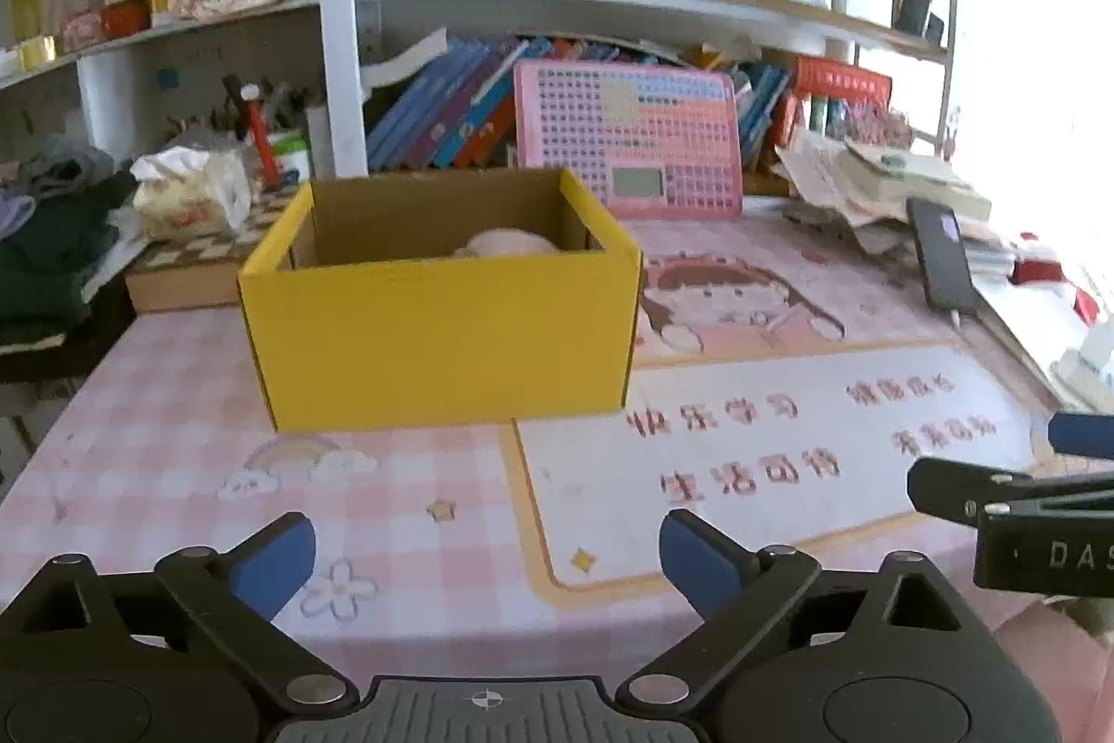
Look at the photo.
| the yellow cardboard box located at <372, 329> - width | 239 mm |
| the yellow cardboard box located at <372, 329> distance to camera | 348 mm |
